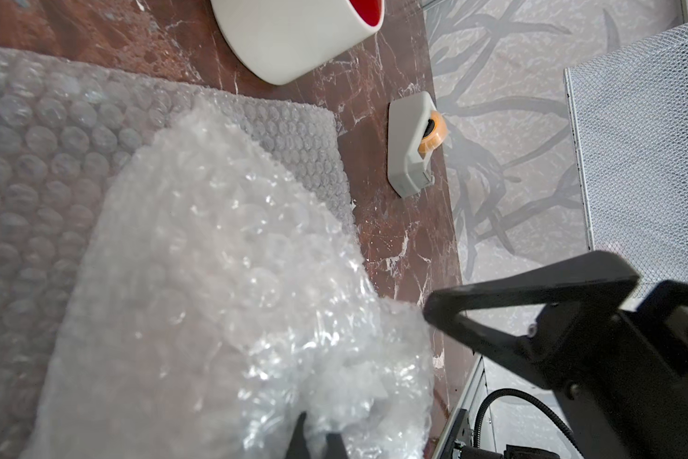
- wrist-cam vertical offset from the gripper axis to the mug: Up by 11.6 cm.
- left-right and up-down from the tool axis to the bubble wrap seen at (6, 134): Left by 11.0 cm, then up by 7.2 cm.
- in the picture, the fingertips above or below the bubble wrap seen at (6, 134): Below.
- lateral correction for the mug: Left by 1.3 cm.
